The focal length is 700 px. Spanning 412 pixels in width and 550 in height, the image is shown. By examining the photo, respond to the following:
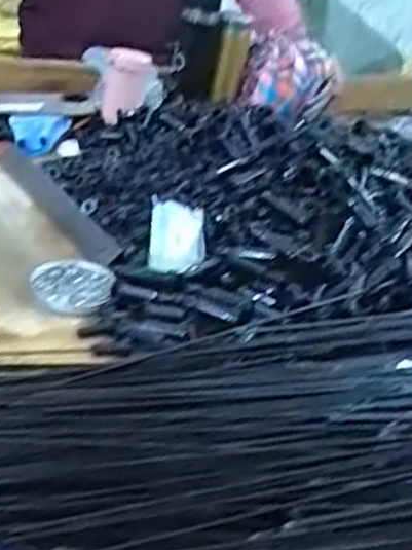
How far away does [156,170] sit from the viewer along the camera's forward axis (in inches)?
37.78

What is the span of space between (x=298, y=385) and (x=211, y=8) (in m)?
0.795

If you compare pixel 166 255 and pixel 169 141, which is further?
pixel 169 141

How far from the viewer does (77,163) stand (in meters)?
0.965

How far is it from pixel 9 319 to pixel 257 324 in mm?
242

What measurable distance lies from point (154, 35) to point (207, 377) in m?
1.158

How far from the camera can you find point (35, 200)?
89.6 cm

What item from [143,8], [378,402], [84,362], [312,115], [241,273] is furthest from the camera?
[143,8]

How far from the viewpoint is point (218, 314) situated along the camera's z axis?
2.318 feet

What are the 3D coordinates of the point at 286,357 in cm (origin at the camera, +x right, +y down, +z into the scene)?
(7.3, 7.6, 64.9)

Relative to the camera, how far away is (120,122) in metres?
1.073

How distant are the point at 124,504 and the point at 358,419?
19.0 cm

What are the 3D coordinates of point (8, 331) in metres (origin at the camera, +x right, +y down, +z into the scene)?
(-0.187, 0.054, 0.655)

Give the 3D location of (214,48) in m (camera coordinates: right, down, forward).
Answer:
(0.012, -0.380, 1.218)

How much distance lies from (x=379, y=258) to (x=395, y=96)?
827mm

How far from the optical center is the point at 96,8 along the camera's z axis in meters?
1.478

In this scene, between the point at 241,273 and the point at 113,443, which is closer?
the point at 113,443

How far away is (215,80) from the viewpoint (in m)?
1.241

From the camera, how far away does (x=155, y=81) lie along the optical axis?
116.0 cm

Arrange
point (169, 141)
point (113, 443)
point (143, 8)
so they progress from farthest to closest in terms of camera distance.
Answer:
1. point (143, 8)
2. point (169, 141)
3. point (113, 443)

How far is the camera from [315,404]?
55.2cm

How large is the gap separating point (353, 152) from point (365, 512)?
0.597 metres

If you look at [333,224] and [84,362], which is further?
[333,224]
